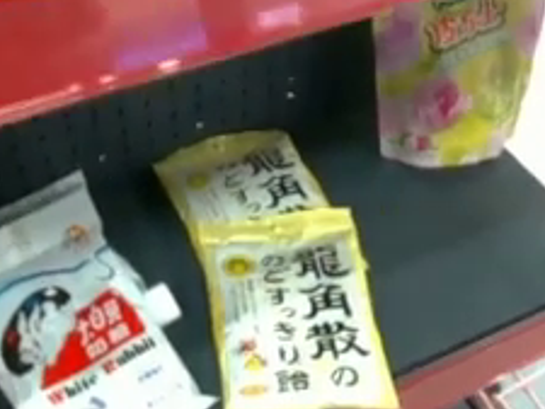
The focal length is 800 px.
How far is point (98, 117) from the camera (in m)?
0.68
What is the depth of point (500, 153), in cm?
76.3
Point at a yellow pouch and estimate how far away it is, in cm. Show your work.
Pixel: (299, 335)
Edges: (214, 329), (369, 306)
Size in pixels = √((369 − 214)² + (329 − 306)²) = 157 px
Physical size ≈ 12.2 cm
Distance = focal length × physical size ÷ size in pixels = 800 × 12.2 ÷ 157 = 62.2 cm
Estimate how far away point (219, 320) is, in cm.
61.8
